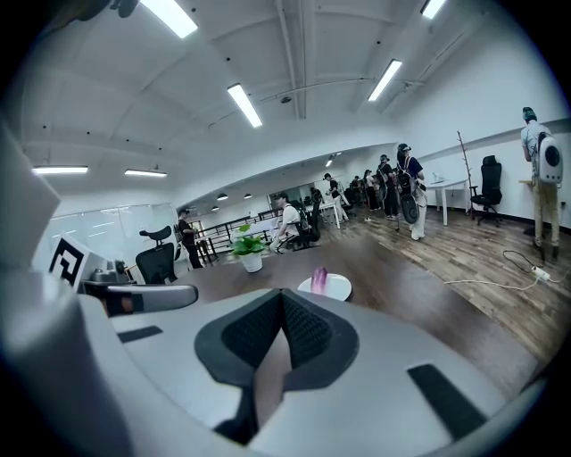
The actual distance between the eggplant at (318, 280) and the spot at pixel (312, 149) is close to 409.3cm.
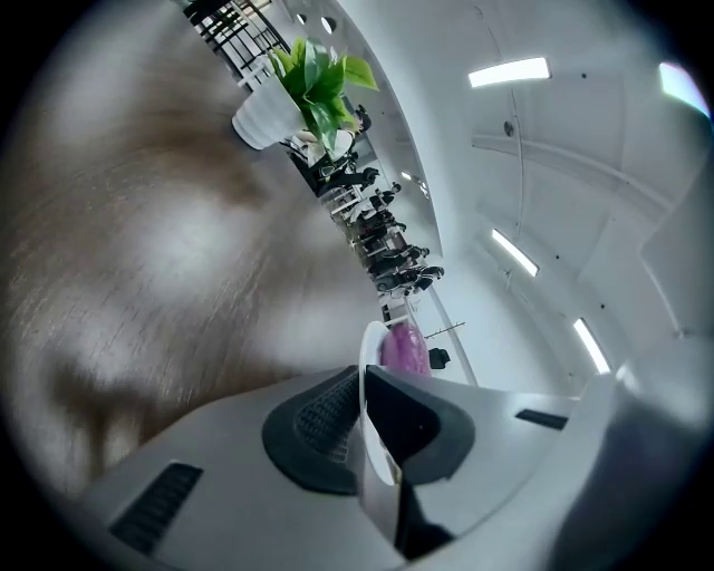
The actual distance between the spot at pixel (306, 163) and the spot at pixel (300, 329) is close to 182.6cm.
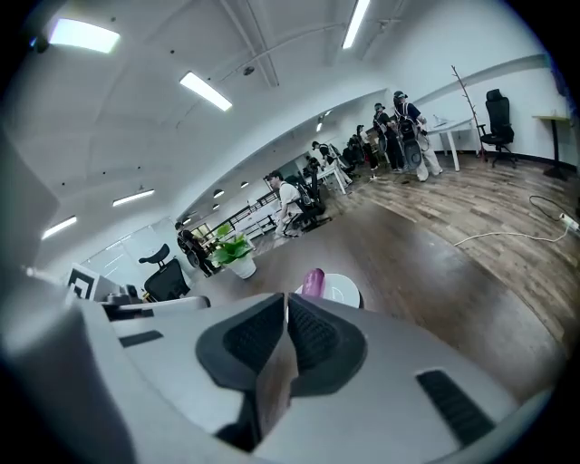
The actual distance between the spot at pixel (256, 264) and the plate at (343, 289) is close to 46.4cm.
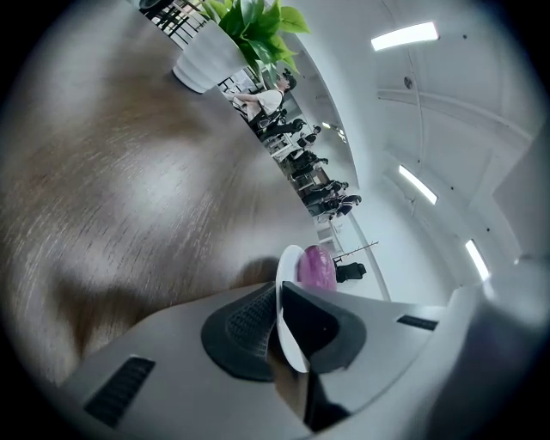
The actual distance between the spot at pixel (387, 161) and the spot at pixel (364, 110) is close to 183.0cm.
